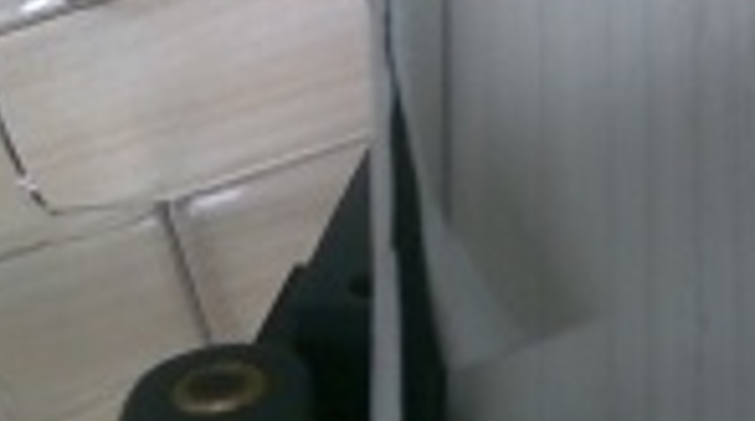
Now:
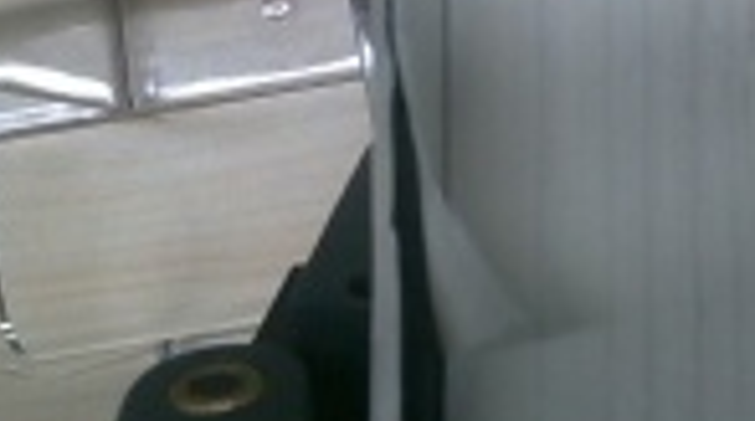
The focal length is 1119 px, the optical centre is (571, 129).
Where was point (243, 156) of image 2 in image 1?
[204, 22]
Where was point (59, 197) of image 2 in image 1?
[38, 86]
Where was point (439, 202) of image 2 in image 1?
moved
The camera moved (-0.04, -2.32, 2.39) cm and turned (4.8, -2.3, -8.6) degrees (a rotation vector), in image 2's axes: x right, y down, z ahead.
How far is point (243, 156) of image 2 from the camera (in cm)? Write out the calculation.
In image 1: (204, 22)
Lens distortion: small
Corrected for the turn = (204, 22) rotated by (-4.8, 2.3, 8.6) degrees = (268, 67)
Parallax in y = 67 - 156 = -89 px
Pixels from centre = 67 - 129 = -62 px
Depth = (focal length × move down - pixels from centre × move ahead) / parallax = (1119 × (-2.32) - (-62) × 2.39) / (-89) = (-2596.08 - (-148.18)) / (-89) = -2447.9 / (-89) = 27.5 cm
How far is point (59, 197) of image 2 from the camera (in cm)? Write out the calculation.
In image 1: (38, 86)
Lens distortion: small
Corrected for the turn = (38, 86) rotated by (-4.8, 2.3, 8.6) degrees = (98, 105)
Parallax in y = 105 - 197 = -92 px
Pixels from centre = 105 - 129 = -24 px
Depth = (focal length × move down - pixels from centre × move ahead) / parallax = (1119 × (-2.32) - (-24) × 2.39) / (-92) = (-2596.08 - (-57.36)) / (-92) = -2538.72 / (-92) = 27.6 cm
